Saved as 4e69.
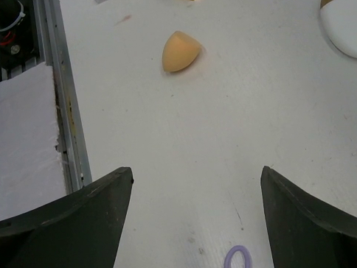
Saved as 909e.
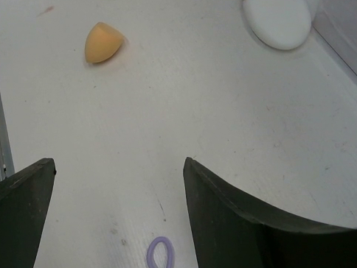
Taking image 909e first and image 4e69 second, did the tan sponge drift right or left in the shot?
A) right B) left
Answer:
A
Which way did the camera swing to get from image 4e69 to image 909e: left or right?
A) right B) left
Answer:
A
